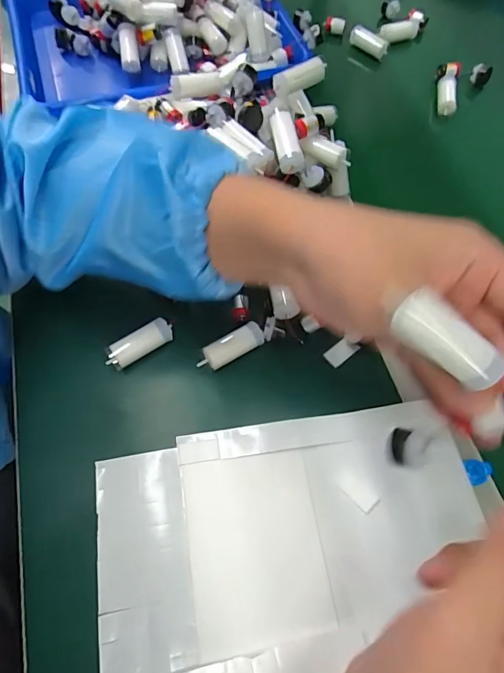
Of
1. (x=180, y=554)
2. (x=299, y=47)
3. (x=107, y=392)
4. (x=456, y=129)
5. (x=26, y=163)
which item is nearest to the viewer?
(x=26, y=163)

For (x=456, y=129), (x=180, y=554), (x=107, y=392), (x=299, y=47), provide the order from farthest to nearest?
(x=456, y=129) → (x=299, y=47) → (x=107, y=392) → (x=180, y=554)

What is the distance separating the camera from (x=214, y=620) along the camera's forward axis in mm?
272

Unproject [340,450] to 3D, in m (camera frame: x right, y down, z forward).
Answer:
(0.066, 0.086, 0.322)

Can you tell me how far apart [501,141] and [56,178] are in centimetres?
98.7

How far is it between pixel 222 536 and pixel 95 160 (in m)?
0.260

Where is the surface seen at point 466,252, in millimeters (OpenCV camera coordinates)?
(103, -40, 205)

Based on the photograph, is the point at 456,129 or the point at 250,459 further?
the point at 456,129

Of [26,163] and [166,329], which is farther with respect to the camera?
[166,329]

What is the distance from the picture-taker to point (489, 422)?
0.198 meters

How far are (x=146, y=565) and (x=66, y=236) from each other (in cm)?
22.2

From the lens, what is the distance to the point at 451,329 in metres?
0.174

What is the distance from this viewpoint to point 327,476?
0.314 meters

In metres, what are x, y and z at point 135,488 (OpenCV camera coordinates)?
(-0.083, 0.108, 0.303)

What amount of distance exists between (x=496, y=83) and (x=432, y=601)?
962 millimetres

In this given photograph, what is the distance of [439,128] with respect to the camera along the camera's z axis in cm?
91.6

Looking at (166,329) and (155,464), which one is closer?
(155,464)

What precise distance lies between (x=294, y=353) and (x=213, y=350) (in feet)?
0.229

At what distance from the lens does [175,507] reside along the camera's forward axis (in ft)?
0.990

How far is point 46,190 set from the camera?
26.8cm

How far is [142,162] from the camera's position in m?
0.236

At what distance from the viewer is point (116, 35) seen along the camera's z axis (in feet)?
1.634

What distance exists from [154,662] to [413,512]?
0.191 metres
